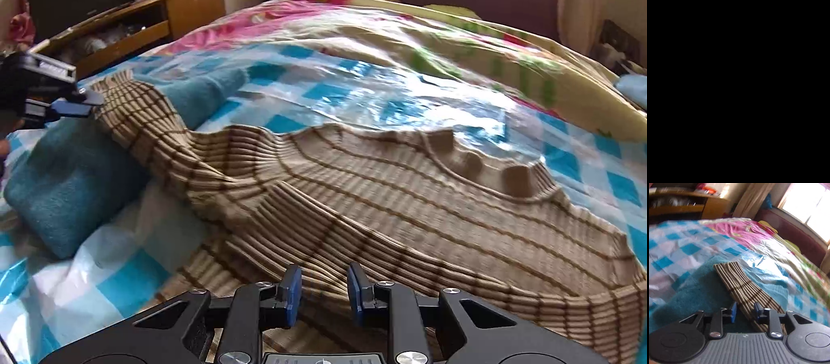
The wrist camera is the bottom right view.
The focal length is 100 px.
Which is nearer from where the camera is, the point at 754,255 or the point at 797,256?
the point at 754,255

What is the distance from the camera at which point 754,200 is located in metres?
1.618

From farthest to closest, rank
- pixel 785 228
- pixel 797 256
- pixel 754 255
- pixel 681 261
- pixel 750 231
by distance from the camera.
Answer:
pixel 785 228 > pixel 797 256 > pixel 750 231 > pixel 754 255 > pixel 681 261

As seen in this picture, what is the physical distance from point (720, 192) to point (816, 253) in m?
2.055

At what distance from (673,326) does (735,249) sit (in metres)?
0.359

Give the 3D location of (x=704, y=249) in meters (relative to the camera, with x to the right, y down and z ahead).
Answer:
(-0.117, -0.081, 0.326)

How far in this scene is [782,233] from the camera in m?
1.770

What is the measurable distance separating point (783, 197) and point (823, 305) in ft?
7.102

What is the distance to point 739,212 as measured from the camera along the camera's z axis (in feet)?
5.925

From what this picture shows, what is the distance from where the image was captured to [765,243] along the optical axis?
66.4 centimetres

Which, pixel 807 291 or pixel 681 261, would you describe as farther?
pixel 807 291

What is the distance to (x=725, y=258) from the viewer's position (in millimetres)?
318

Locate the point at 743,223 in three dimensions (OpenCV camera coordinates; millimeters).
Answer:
(32, -434, 825)

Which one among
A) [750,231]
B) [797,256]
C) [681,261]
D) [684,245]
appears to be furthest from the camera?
[797,256]

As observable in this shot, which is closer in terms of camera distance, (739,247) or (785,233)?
(739,247)

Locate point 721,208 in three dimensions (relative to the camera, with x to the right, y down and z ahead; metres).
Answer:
(-0.223, -0.781, 1.063)

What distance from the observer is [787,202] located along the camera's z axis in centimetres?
170.5

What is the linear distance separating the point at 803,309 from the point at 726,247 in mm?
385

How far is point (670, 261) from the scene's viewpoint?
0.227 meters

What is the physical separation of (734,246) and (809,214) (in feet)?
7.188

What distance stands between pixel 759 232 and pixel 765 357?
88.9 cm

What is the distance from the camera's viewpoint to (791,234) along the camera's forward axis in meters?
1.709

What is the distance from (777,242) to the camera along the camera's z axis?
0.846 metres
